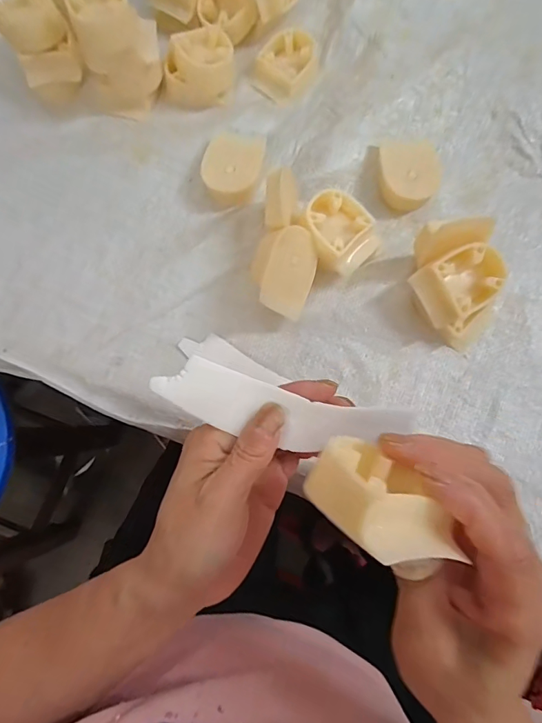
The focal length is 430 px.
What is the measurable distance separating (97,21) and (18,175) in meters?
0.14

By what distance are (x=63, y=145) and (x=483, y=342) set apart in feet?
1.32

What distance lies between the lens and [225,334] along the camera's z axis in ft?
1.14

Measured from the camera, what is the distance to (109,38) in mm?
341

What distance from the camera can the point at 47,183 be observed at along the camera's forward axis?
1.224 feet

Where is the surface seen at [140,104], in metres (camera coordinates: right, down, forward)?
(-0.120, -0.236, 0.395)

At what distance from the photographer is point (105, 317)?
348 millimetres

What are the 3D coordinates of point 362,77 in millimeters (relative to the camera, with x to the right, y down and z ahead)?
(82, -255, 387)

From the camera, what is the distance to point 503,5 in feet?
1.37

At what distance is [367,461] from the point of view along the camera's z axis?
18.8 cm

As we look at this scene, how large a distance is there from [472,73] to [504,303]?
0.21 m

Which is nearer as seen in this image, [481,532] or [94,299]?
[481,532]

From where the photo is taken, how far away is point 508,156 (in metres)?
0.38

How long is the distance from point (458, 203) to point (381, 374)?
0.552ft

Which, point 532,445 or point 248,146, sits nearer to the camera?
point 532,445

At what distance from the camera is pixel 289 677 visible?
280mm

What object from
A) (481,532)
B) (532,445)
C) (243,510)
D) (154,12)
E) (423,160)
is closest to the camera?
(481,532)

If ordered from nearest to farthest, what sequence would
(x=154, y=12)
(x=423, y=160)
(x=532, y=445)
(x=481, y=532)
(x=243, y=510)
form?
(x=481, y=532), (x=243, y=510), (x=532, y=445), (x=423, y=160), (x=154, y=12)

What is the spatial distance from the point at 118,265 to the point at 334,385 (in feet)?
0.76

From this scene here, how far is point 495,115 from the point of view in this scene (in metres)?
0.39

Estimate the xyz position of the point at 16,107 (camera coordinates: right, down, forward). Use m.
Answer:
(-0.231, -0.230, 0.390)

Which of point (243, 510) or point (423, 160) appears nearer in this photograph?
point (243, 510)

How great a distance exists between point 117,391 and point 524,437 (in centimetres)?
31.8
